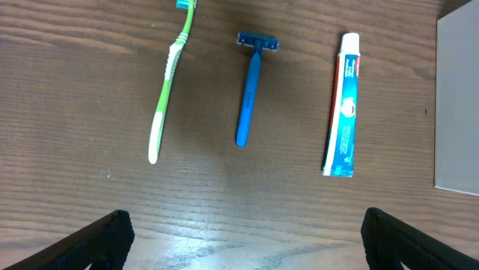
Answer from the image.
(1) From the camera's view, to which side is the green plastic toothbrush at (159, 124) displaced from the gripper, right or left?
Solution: Left.
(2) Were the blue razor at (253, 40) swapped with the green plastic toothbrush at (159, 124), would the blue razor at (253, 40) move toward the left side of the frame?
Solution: Yes.
